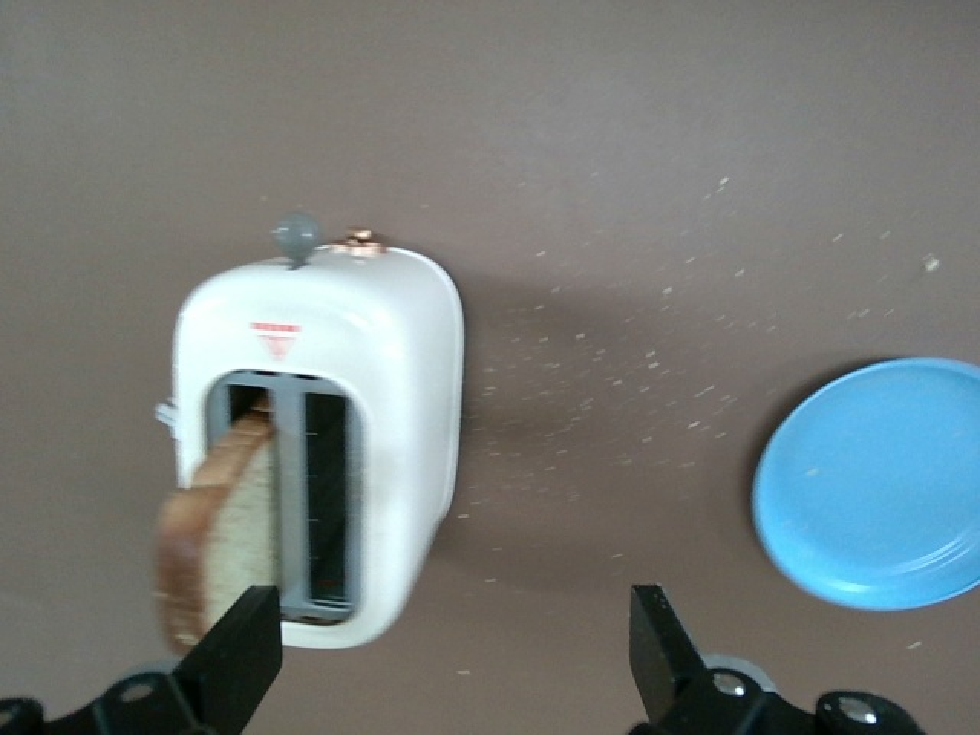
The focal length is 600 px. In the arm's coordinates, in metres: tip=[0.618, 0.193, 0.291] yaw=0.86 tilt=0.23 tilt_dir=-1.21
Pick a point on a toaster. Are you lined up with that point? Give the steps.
Toaster: pixel (342, 336)
Going straight down, the gripper lands at: (524, 343)
Error right in the picture ≈ -0.078 m
Error up in the picture ≈ 0.042 m
Picture right, in the arm's axes = (cos(yaw), sin(yaw)) = (cos(0.86), sin(0.86)) = (0.652, 0.758)
Picture up, in the arm's axes = (-sin(yaw), cos(yaw)) = (-0.758, 0.652)
Move = error right × picture right + error up × picture up = -0.078 × (0.652, 0.758) + 0.042 × (-0.758, 0.652) = (-0.083, -0.032) m
Target = tip + move = (0.618, 0.193) + (-0.083, -0.032) = (0.535, 0.161) m
Distance to move = √((-0.083)² + (-0.032)²) = 0.089 m
Lined up (within 0.02 m)? 0.089 ≥ 0.02, so no
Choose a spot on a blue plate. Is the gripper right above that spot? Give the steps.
Blue plate: pixel (865, 498)
Going straight down, the gripper lands at: (524, 343)
Error right in the picture ≈ 0.259 m
Error up in the picture ≈ -0.119 m
Picture right, in the arm's axes = (cos(yaw), sin(yaw)) = (cos(0.86), sin(0.86)) = (0.652, 0.758)
Picture up, in the arm's axes = (-sin(yaw), cos(yaw)) = (-0.758, 0.652)
Move = error right × picture right + error up × picture up = 0.259 × (0.652, 0.758) + (-0.119) × (-0.758, 0.652) = (0.259, 0.119) m
Target = tip + move = (0.618, 0.193) + (0.259, 0.119) = (0.877, 0.312) m
Distance to move = √(0.259² + 0.119²) = 0.285 m
Lined up (within 0.02 m)? 0.285 ≥ 0.02, so no
